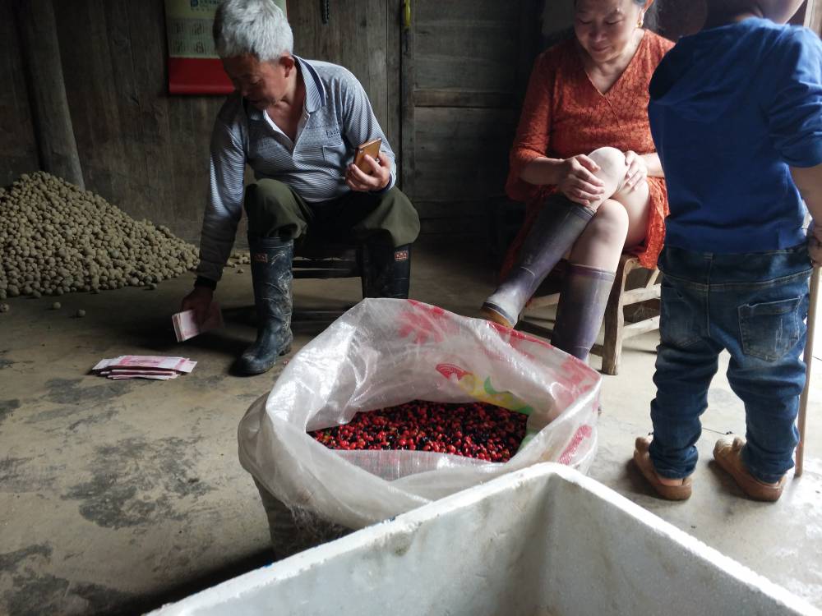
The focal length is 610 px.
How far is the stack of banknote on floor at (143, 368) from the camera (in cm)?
199.0
